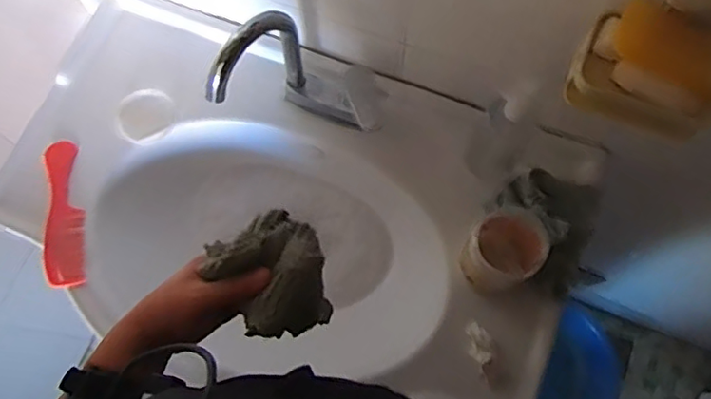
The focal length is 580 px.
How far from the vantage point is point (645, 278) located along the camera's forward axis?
1.30 meters

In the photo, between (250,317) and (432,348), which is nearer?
(250,317)

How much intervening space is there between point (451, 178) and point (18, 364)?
942mm

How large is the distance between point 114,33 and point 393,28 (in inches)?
17.92

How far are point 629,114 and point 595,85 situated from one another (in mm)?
54

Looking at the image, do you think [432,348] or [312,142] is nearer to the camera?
[432,348]

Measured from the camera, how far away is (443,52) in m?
0.73

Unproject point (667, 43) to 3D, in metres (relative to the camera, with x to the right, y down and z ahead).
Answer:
(0.289, -0.145, 0.538)

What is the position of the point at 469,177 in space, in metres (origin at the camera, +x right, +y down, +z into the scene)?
(0.166, -0.033, 0.849)

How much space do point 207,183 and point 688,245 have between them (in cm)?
97.0

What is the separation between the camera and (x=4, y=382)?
1145mm

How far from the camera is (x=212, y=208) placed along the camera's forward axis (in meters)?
0.95

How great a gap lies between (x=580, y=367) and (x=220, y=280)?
123.7 centimetres

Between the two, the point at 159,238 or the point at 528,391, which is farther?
the point at 159,238

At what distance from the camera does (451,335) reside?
0.76 metres

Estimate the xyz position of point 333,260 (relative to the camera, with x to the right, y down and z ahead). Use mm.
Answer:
(-35, 95, 902)

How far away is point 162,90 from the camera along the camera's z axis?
95.2 centimetres

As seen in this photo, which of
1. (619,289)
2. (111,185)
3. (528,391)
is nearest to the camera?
(528,391)

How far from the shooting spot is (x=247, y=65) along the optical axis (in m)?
0.97

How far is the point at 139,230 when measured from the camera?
0.89 m

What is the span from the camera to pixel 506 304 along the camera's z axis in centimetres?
75.2

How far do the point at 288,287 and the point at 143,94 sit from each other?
1.716ft

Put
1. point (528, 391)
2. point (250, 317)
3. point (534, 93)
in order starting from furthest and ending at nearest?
point (528, 391), point (534, 93), point (250, 317)
